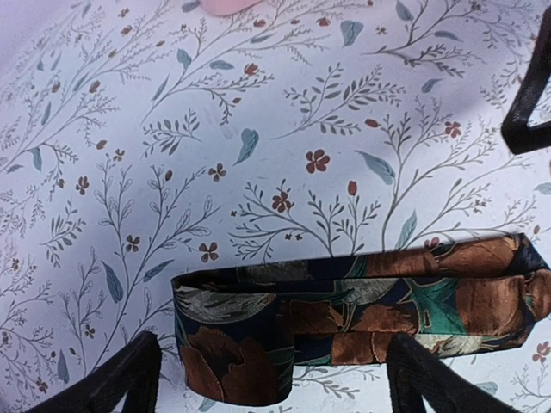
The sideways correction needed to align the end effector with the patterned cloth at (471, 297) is 110 millimeters right.
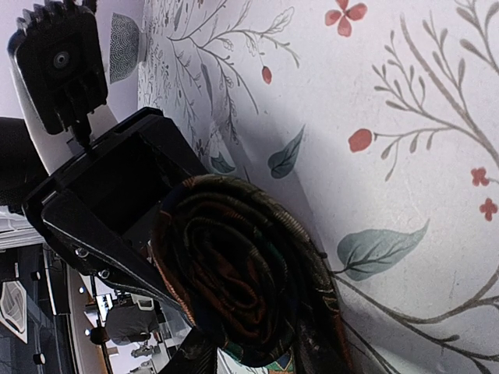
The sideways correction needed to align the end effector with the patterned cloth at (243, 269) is 4 millimeters left.
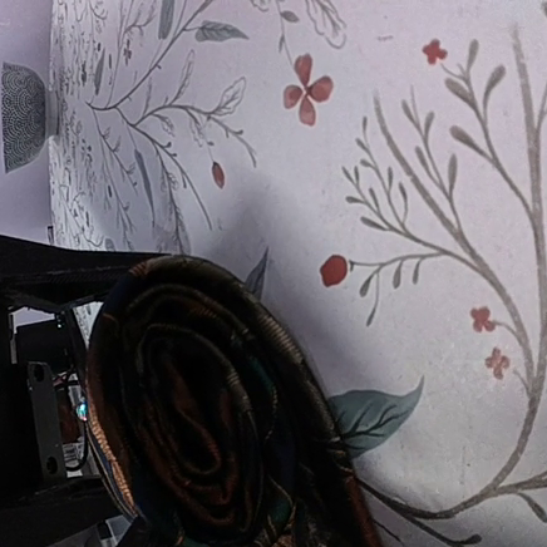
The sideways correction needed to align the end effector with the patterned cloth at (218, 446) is 3 millimeters left.
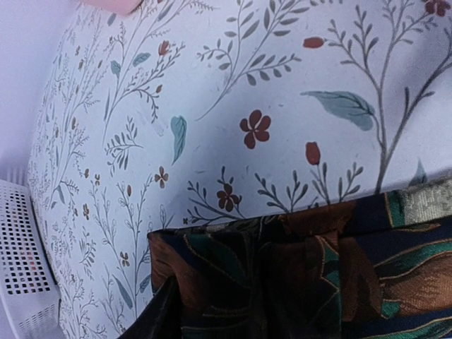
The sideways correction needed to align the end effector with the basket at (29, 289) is 308 millimeters left.
